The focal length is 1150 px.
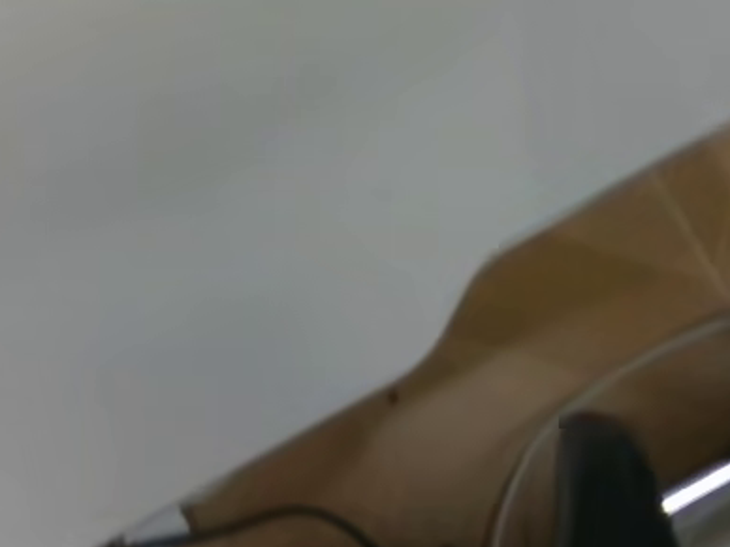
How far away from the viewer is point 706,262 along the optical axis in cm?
126.9

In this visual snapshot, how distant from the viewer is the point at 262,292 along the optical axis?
44.3 cm

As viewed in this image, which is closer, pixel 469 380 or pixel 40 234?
pixel 40 234

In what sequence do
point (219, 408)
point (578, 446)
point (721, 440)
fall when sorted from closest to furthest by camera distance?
point (578, 446)
point (219, 408)
point (721, 440)

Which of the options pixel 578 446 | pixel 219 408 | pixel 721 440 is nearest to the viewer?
pixel 578 446

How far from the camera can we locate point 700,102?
448mm

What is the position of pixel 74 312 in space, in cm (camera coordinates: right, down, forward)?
(-11.1, 1.5, 44.4)

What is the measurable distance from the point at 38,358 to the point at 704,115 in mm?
272

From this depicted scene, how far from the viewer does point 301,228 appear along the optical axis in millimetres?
447

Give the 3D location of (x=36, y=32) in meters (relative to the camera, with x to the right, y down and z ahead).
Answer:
(-0.131, -0.096, 0.462)

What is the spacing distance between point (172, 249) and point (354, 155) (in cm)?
8.0

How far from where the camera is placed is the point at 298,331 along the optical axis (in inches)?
17.30

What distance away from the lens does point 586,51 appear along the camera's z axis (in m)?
0.454

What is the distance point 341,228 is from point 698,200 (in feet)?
3.066

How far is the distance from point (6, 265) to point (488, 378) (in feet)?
2.782

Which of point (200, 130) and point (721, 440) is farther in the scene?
point (721, 440)

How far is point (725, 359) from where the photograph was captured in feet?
4.067

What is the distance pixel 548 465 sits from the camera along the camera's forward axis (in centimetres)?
122.5

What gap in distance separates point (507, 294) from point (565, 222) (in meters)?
0.817

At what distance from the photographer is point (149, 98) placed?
0.457m

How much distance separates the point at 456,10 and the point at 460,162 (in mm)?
63

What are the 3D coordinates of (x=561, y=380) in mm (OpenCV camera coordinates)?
(212, 116, 1241)

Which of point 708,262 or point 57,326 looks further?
point 708,262
